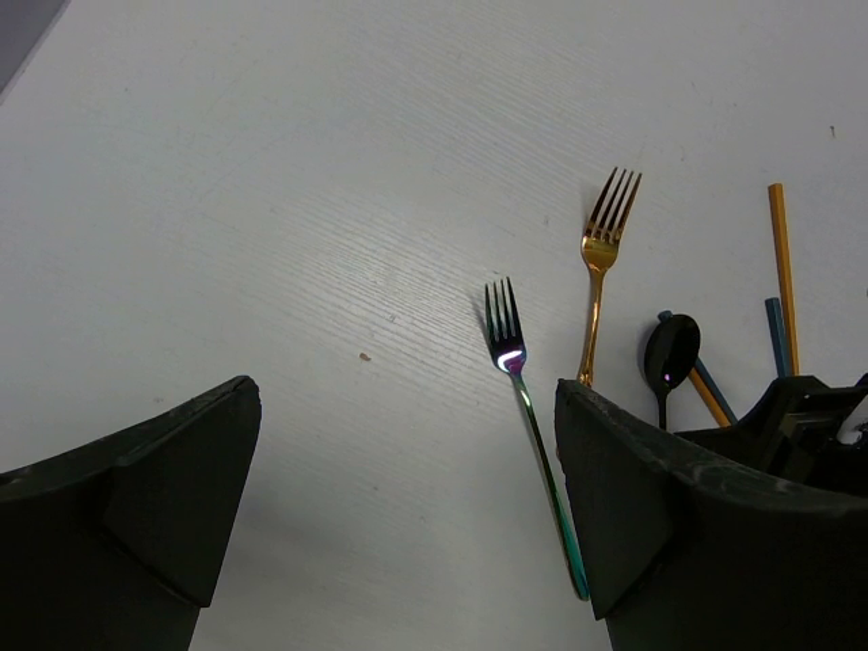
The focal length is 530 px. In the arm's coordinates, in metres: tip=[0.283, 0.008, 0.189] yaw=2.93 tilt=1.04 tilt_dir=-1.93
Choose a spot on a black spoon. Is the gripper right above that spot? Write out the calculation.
Black spoon: at (673, 342)
Where the gripper would land: (348, 397)
Offset right in the image ~ 0.207 m
Offset up in the image ~ 0.035 m
Image right, in the arm's axes = (cos(yaw), sin(yaw)) = (cos(2.93), sin(2.93)) = (-0.978, 0.210)
Image up, in the arm's axes = (-sin(yaw), cos(yaw)) = (-0.210, -0.978)
Move = offset right * image right + offset up * image up = 0.207 * (-0.978, 0.210) + 0.035 * (-0.210, -0.978) = (-0.210, 0.009) m
Goal = tip + move = (0.283, 0.008) + (-0.210, 0.009) = (0.073, 0.017) m
Length of the move = sqrt((-0.210)**2 + 0.009**2) = 0.210 m
Lined up (within 0.02 m)? 0.210 >= 0.02, so no
